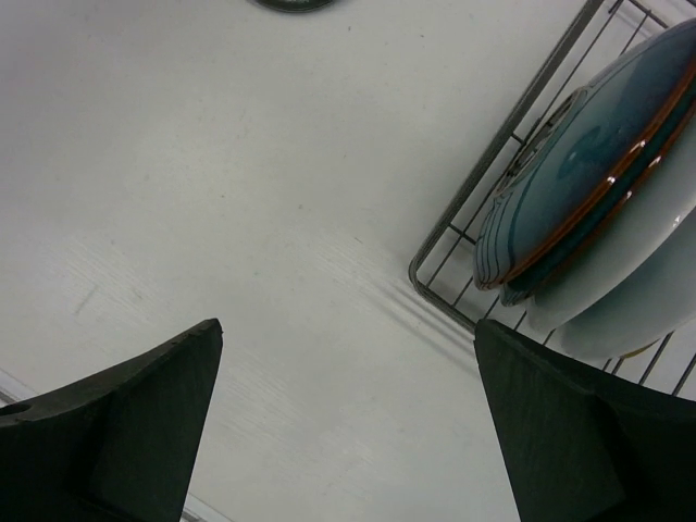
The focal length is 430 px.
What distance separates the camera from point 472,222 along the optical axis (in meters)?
0.413

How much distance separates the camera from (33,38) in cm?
39.0

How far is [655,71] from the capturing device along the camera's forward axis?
213 millimetres

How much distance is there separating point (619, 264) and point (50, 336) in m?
0.436

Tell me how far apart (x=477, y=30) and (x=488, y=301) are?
0.273m

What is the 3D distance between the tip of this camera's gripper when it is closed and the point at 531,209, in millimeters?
159

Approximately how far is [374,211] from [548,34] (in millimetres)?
262

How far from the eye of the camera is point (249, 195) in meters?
0.397

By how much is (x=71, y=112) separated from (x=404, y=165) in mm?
312

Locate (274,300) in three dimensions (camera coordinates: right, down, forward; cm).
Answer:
(-7.2, 3.3, 39.1)

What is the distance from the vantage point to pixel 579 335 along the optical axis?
0.920ft

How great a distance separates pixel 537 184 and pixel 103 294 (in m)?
0.363

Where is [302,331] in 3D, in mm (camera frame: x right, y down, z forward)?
(-46, 61, 391)

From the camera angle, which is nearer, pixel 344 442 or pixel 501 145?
pixel 344 442

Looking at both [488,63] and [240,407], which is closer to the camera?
[240,407]

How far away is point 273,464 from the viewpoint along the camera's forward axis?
14.92 inches

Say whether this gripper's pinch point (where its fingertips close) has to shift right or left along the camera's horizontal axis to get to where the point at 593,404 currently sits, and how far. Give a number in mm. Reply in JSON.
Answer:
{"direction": "right", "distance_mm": 47}

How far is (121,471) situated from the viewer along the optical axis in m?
0.085

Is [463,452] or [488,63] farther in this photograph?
[488,63]

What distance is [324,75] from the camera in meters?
0.412

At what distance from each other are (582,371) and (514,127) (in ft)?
1.250

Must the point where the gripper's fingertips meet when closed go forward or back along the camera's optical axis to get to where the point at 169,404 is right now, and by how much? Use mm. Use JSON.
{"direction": "back", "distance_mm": 42}

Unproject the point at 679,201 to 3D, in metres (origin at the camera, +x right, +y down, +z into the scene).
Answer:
(0.158, -0.030, 0.205)

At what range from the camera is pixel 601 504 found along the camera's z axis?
7.7 centimetres

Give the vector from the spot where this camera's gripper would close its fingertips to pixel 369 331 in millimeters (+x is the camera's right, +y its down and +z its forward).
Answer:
(17, 39, 248)
